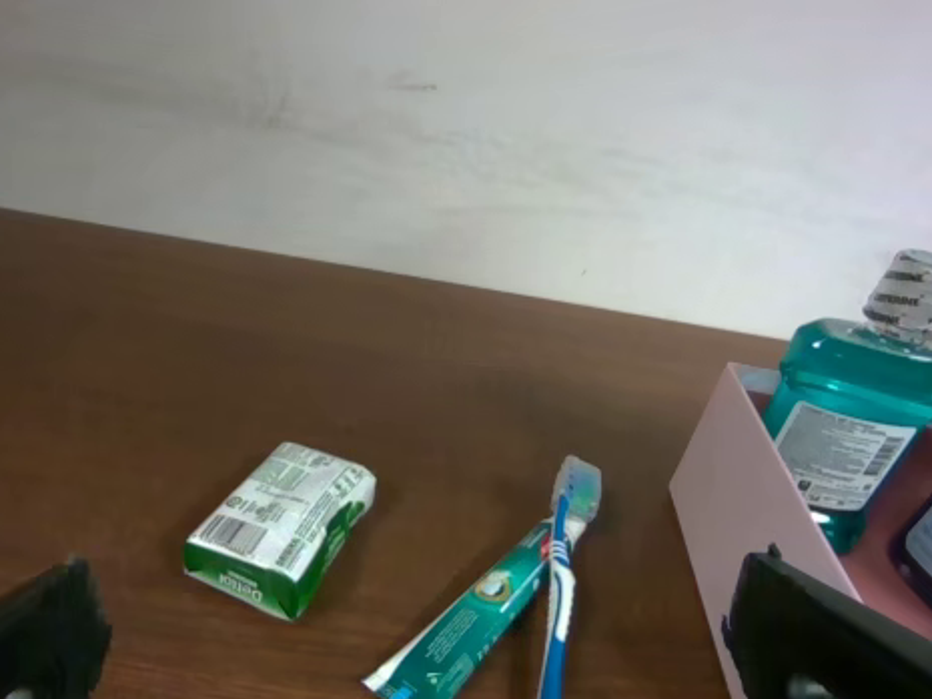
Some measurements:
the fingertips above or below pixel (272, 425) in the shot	below
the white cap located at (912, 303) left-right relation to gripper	right
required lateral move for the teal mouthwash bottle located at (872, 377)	right
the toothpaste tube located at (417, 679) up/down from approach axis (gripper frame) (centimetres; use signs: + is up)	-15
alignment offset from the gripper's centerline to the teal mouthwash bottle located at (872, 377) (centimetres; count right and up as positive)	21, -7
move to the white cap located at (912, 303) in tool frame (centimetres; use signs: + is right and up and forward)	22, -3, 20
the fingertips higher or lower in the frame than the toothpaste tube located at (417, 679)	higher
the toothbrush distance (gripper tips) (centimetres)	26
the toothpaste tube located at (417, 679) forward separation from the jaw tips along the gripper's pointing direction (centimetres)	10
